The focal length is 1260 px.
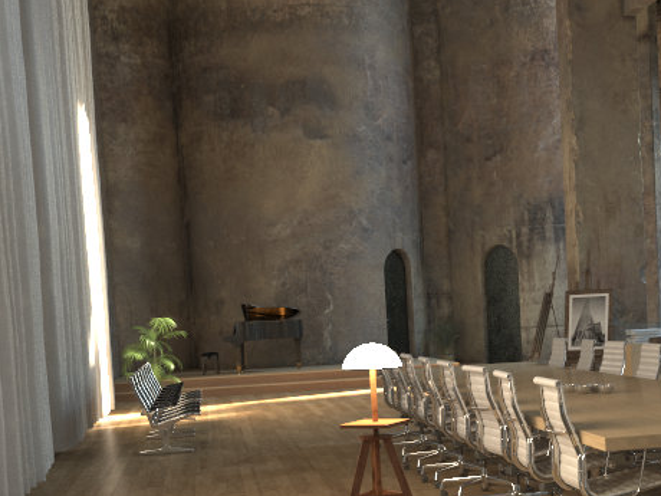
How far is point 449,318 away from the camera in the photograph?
27618 millimetres

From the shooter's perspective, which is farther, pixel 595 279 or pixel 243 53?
pixel 243 53

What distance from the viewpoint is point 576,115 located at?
19.4 m

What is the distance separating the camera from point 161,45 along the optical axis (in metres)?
26.7

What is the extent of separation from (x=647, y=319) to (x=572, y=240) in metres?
1.70

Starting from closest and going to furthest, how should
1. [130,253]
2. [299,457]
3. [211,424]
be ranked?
[299,457]
[211,424]
[130,253]

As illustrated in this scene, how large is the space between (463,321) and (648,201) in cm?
745

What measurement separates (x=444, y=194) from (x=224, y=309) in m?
5.51

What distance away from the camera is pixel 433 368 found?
1319 centimetres

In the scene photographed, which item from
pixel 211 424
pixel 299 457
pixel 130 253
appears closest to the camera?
pixel 299 457

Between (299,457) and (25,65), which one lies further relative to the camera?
(25,65)

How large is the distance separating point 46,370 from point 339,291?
1234cm

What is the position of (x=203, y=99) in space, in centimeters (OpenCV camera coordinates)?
(-249, -291, 2628)

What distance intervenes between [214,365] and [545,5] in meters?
9.98

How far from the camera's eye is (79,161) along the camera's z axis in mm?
17641

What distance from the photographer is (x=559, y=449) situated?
664 cm

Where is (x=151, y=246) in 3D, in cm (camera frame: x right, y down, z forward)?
(-352, 1, 2589)

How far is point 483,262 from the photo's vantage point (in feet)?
88.1

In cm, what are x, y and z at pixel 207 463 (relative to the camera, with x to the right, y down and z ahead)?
(-120, 210, 1233)

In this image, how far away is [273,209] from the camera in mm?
25513

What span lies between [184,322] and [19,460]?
55.4 ft

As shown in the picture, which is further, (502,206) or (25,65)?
(502,206)

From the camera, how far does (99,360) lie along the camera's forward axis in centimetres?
1832
